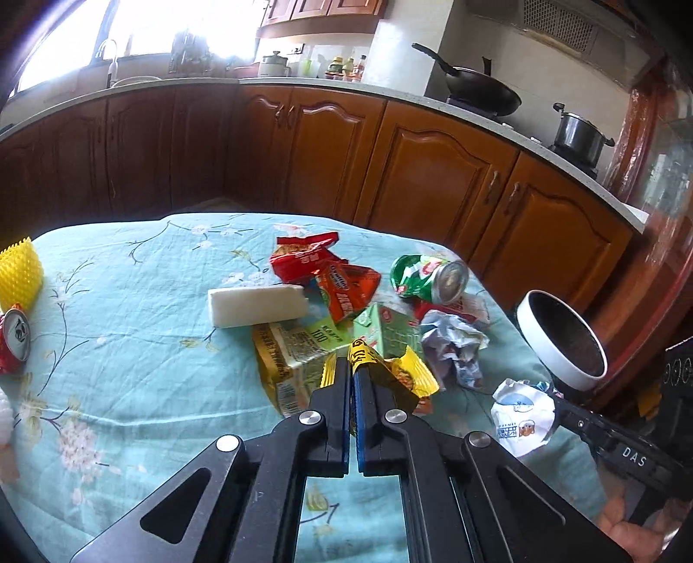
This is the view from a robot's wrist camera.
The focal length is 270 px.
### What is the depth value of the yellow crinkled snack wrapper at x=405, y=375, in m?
0.137 m

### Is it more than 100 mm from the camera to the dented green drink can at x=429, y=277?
Yes

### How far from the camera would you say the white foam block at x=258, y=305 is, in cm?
23.3 cm

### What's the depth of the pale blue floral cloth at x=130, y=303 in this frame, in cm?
23.5 cm

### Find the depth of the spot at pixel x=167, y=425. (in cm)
16.2 cm

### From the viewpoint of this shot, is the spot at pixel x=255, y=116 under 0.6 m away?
No

